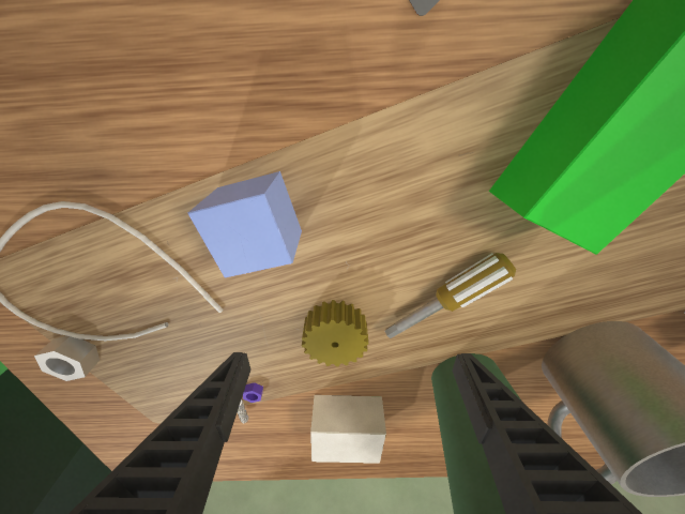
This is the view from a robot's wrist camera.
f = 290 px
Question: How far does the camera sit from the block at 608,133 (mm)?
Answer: 115 millimetres

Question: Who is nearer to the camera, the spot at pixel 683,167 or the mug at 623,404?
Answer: The spot at pixel 683,167

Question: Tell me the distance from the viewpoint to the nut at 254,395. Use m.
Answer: 0.266 metres

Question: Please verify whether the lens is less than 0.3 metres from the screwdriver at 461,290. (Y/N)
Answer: Y

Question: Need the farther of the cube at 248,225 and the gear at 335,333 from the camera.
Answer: The gear

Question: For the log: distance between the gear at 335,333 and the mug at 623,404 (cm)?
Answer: 18.8 centimetres

